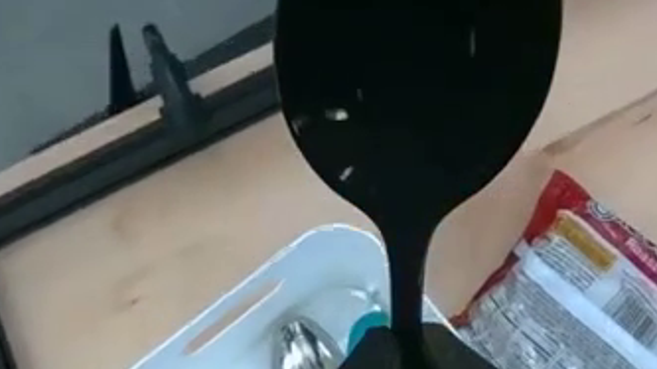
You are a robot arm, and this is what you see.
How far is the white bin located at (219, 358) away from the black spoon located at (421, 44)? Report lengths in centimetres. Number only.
24.9
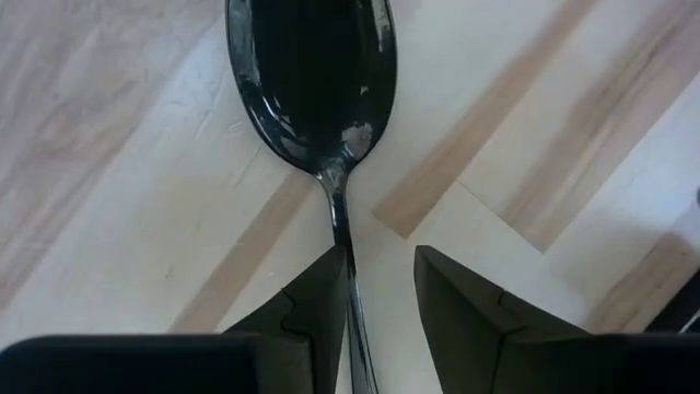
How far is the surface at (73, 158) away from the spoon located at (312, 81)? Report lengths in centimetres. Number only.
7.3
